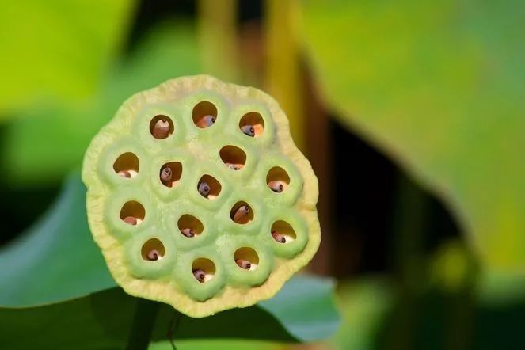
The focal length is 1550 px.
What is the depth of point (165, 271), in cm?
61.5
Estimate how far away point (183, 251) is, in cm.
61.8
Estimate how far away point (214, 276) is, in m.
0.62
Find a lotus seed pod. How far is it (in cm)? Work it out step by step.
Position in the image: (201, 196)
Edge pixels: (123, 104), (277, 289)
Span in pixels = √((277 - 123)² + (289 - 104)²) = 241 px
Physical span ≈ 9.8 cm
Depth = focal length × physical span / span in pixels = 1550 × 9.8 / 241 = 63.0 cm
